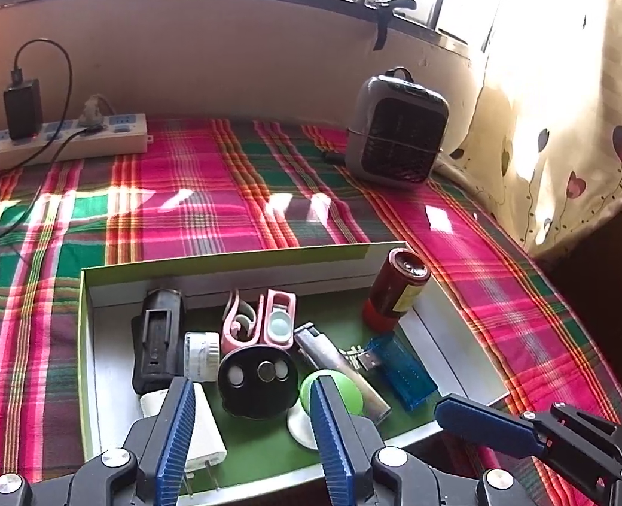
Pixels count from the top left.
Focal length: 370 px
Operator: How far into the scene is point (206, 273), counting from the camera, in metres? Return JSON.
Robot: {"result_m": 0.231}
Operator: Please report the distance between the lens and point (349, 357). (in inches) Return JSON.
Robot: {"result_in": 9.3}
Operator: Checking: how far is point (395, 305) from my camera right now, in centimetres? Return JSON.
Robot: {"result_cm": 24.1}
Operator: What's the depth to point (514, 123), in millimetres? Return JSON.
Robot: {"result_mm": 559}
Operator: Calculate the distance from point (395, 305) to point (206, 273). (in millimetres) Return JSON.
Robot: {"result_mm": 127}
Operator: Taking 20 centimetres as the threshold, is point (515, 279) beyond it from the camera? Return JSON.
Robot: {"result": true}
